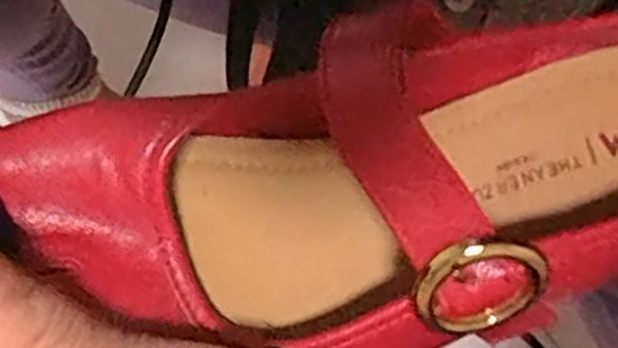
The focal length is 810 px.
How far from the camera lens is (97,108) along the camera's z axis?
0.213 m

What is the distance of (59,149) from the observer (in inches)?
8.27

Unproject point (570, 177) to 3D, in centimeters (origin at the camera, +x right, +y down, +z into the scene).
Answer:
(7.6, 0.2, 25.6)

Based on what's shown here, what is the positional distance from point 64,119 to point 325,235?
8.4 centimetres

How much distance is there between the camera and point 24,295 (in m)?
0.176

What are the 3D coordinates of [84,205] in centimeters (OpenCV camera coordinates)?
(-6.0, 0.8, 21.0)

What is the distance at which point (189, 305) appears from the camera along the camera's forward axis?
0.714ft

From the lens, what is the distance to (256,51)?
0.469 metres

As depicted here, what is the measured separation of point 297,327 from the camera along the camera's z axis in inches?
9.30

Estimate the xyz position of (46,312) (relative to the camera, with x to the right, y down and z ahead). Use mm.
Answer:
(-60, 31, 177)

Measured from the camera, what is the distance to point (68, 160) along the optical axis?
210mm

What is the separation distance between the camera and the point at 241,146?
0.239 m

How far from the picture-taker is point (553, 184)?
0.255 m
